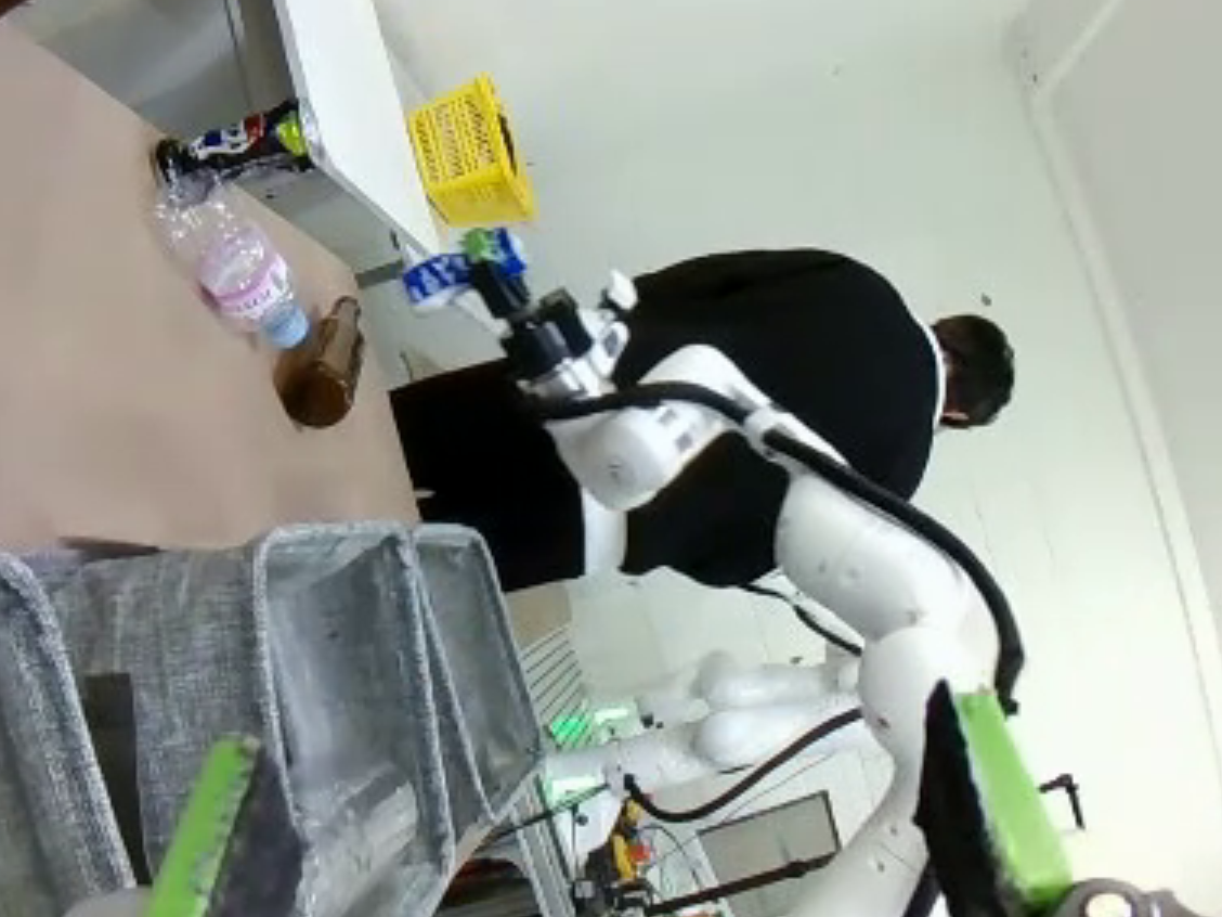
Which one is closer to the lens, the Plastic basket near 476,183 or the labelled plastic bottle near 222,248, in this image?
The labelled plastic bottle.
Measured side to side, is the labelled plastic bottle near 222,248 larger than 0.03 meters?
Yes.
What's the 3D distance the labelled plastic bottle near 222,248 to the Plastic basket near 476,183 (metres)?
Approx. 1.54 meters.
